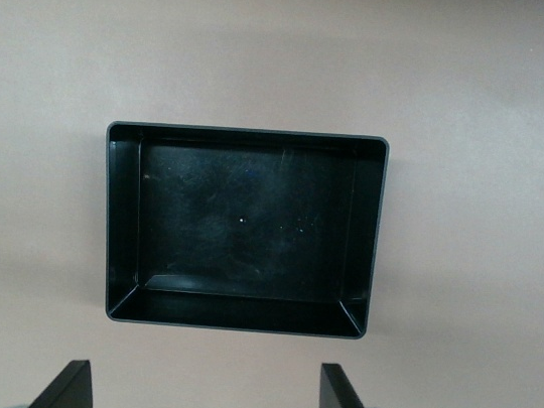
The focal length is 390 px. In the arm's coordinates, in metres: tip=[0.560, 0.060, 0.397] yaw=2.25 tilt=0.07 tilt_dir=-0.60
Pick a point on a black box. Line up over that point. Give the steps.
Black box: pixel (245, 231)
Where the gripper would land: (242, 234)
Offset right in the picture ~ 0.003 m
Offset up in the picture ~ 0.005 m
Picture right, in the arm's axes = (cos(yaw), sin(yaw)) = (cos(2.25), sin(2.25)) = (-0.628, 0.778)
Picture up, in the arm's axes = (-sin(yaw), cos(yaw)) = (-0.778, -0.628)
Move = offset right * picture right + offset up * picture up = 0.003 * (-0.628, 0.778) + 0.005 * (-0.778, -0.628) = (-0.006, -0.001) m
Target = tip + move = (0.560, 0.060) + (-0.006, -0.001) = (0.554, 0.059) m
Distance to move = sqrt((-0.006)**2 + (-0.001)**2) = 0.006 m
Lined up before the move (within 0.02 m)? 0.006 < 0.02, so yes
